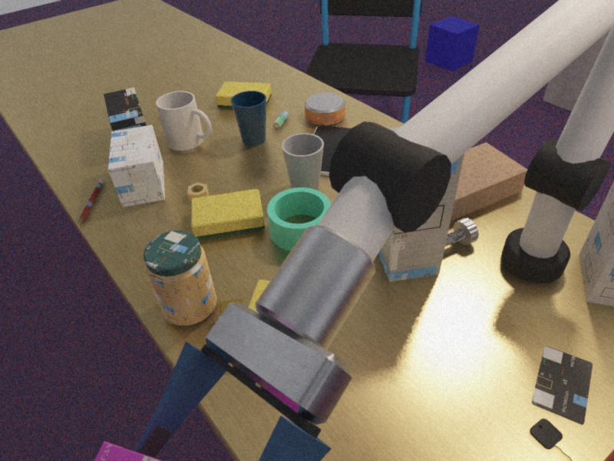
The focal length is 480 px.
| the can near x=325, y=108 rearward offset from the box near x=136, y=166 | 19.5 cm. |
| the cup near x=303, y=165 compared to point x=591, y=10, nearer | Point x=591, y=10. |
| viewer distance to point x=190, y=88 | 115.2 cm. |
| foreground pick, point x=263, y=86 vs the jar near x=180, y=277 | The jar near x=180, y=277. |
